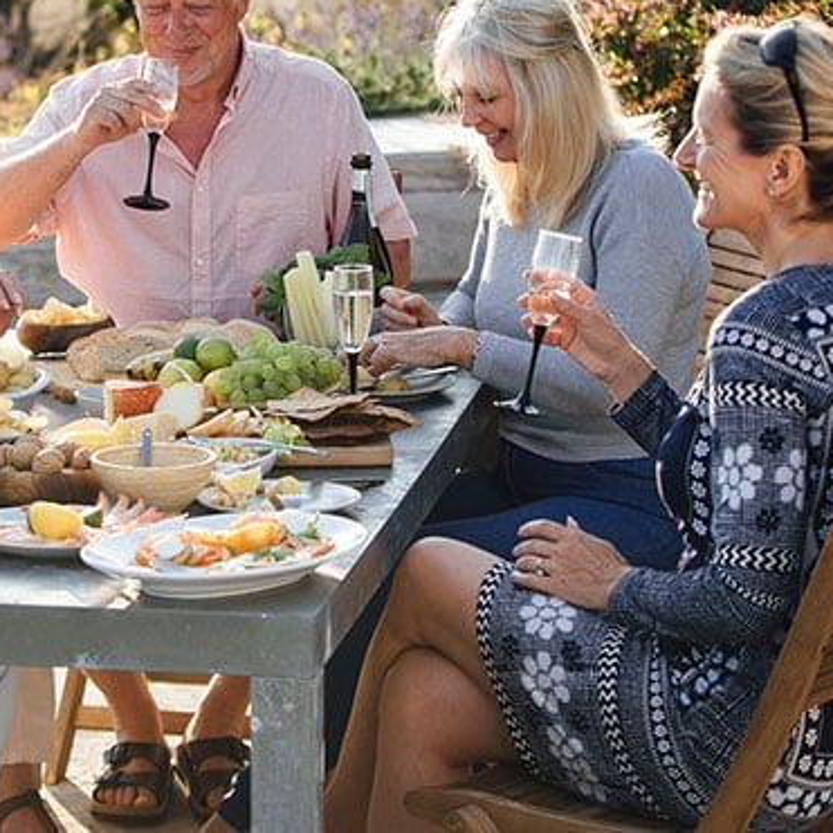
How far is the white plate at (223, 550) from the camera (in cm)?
237.1
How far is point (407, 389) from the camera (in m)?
3.54
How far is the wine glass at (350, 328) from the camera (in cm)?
331.1
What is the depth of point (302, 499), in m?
2.81
